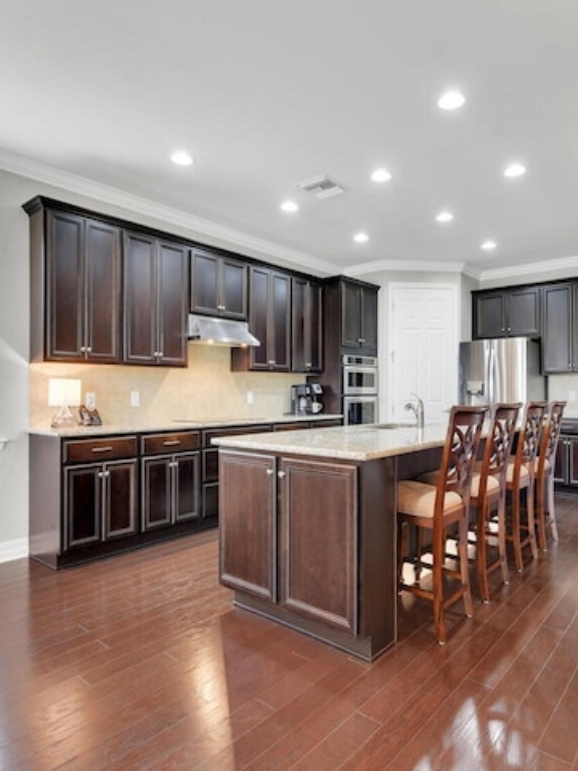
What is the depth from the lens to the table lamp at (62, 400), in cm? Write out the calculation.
Opposite edges: (64, 378), (64, 426)
True span across the line of sight ≈ 36.2 cm
Apparent span = 426 − 378 = 48 px
Focal length ≈ 510 px
Distance from the camera = focal length × true span ÷ apparent span = 510 × 36.2 ÷ 48 = 384.6 cm
